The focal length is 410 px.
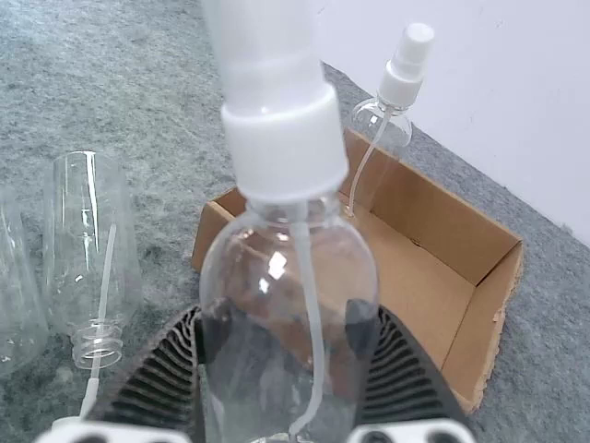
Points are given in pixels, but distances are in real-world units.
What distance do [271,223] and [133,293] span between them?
0.543 ft

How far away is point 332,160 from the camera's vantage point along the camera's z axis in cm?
8.5

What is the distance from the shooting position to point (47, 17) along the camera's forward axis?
414mm

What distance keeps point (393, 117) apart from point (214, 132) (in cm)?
17.0

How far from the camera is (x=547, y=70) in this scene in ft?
1.302

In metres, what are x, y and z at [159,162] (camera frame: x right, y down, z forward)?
(-0.108, -0.044, 0.311)

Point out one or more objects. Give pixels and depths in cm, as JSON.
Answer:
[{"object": "held bottle", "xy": [286, 305], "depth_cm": 9.4}, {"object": "open bottle", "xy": [92, 249], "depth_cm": 23.8}, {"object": "box", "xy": [433, 268], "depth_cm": 32.8}]

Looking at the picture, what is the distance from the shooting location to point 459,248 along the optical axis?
323 mm

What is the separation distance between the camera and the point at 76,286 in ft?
0.718

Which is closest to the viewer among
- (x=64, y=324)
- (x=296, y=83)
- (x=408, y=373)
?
(x=296, y=83)

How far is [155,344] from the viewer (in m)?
0.102

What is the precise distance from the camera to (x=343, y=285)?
0.096 m

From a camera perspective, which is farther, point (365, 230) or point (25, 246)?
point (365, 230)

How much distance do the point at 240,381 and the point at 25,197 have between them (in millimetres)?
218

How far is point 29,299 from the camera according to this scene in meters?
0.208

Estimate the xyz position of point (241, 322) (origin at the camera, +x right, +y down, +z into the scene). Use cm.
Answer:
(-1.5, 2.4, 9.9)

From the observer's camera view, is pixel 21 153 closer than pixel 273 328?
No

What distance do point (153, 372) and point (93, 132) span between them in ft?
0.885
